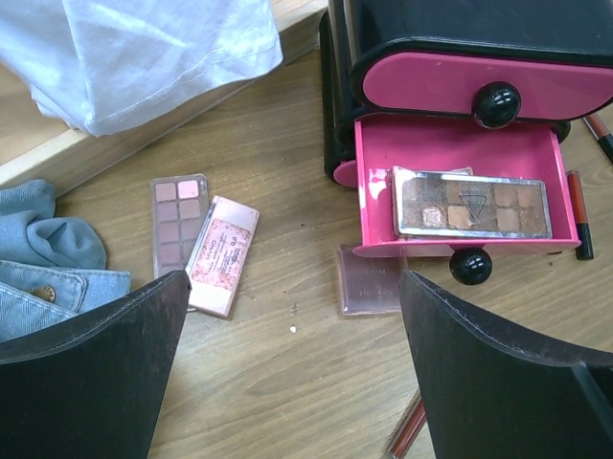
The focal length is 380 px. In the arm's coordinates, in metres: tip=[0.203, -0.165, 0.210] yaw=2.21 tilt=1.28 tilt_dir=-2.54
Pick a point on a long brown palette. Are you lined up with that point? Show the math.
Long brown palette: at (471, 203)
Spot straight below the gripper: (275, 341)
Error right in the picture ≈ 0.151 m
Error up in the picture ≈ 0.099 m
Picture right, in the arm's axes = (cos(yaw), sin(yaw)) = (cos(2.21), sin(2.21)) = (-0.597, 0.803)
Picture up, in the arm's axes = (-sin(yaw), cos(yaw)) = (-0.803, -0.597)
Move = error right * picture right + error up * picture up = 0.151 * (-0.597, 0.803) + 0.099 * (-0.803, -0.597) = (-0.170, 0.062) m
Goal = tip + move = (0.203, -0.165) + (-0.170, 0.062) = (0.033, -0.103) m
Length of the move = sqrt((-0.170)^2 + 0.062^2) = 0.181 m
Lined up (within 0.02 m)? 0.181 >= 0.02, so no
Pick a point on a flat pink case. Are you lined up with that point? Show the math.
Flat pink case: at (370, 283)
Spot straight below the gripper: (275, 341)
Error right in the picture ≈ 0.085 m
Error up in the picture ≈ 0.052 m
Picture right, in the arm's axes = (cos(yaw), sin(yaw)) = (cos(2.21), sin(2.21)) = (-0.597, 0.803)
Picture up, in the arm's axes = (-sin(yaw), cos(yaw)) = (-0.803, -0.597)
Move = error right * picture right + error up * picture up = 0.085 * (-0.597, 0.803) + 0.052 * (-0.803, -0.597) = (-0.093, 0.037) m
Goal = tip + move = (0.203, -0.165) + (-0.093, 0.037) = (0.110, -0.128) m
Length of the move = sqrt((-0.093)^2 + 0.037^2) = 0.100 m
Lined up (within 0.02 m)? 0.100 >= 0.02, so no
